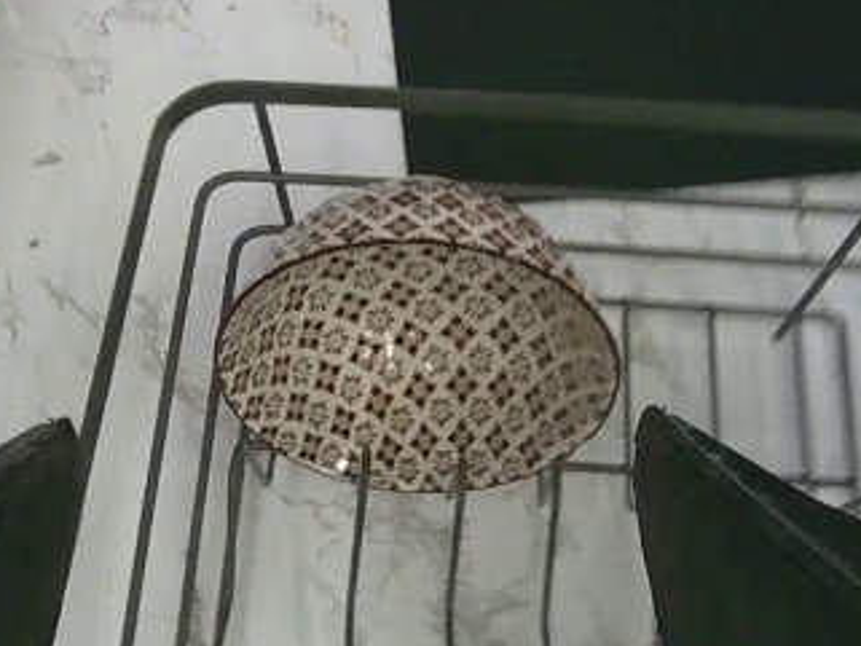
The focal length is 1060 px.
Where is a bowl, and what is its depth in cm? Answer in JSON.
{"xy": [419, 336], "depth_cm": 34.7}
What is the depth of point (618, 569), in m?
0.36
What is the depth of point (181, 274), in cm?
39.7
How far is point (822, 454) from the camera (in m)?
0.37
